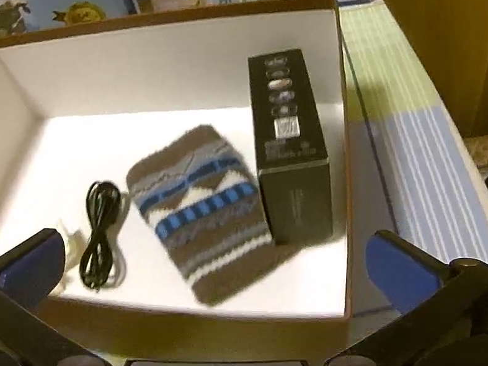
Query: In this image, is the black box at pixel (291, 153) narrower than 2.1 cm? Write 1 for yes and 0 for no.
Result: 0
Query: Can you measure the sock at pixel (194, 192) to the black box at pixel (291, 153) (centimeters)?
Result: 10.1 cm
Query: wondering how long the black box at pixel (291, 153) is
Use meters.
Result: 0.144 m
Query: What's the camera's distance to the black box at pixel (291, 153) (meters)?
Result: 0.275 m
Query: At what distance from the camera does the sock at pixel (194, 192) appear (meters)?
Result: 0.348 m
